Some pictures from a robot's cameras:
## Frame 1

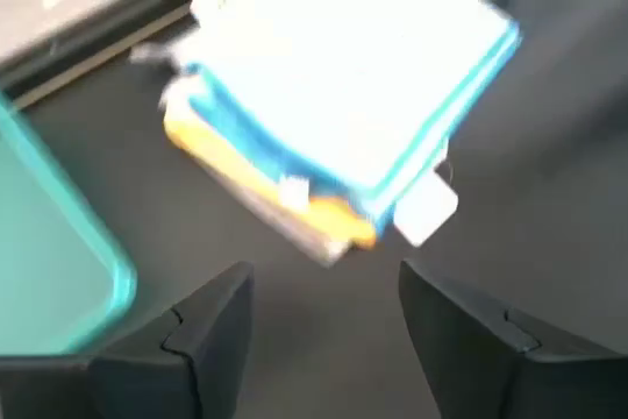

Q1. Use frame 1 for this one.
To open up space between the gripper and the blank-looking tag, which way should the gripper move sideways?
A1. left

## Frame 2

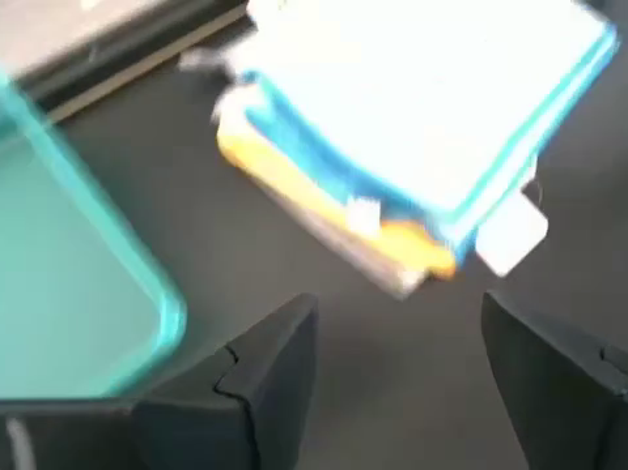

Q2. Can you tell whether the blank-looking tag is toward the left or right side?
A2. right

